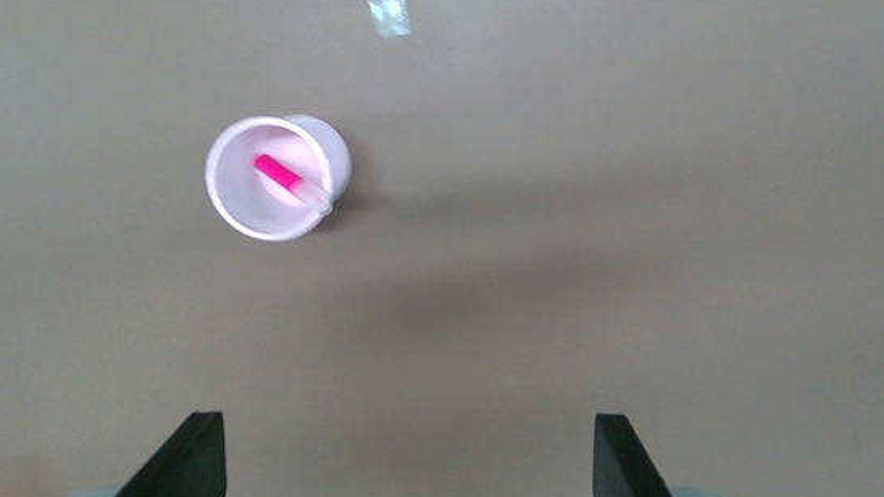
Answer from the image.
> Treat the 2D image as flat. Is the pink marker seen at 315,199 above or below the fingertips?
above
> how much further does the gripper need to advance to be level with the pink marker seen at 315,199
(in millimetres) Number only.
323
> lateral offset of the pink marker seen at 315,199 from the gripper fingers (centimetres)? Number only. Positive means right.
-9.6
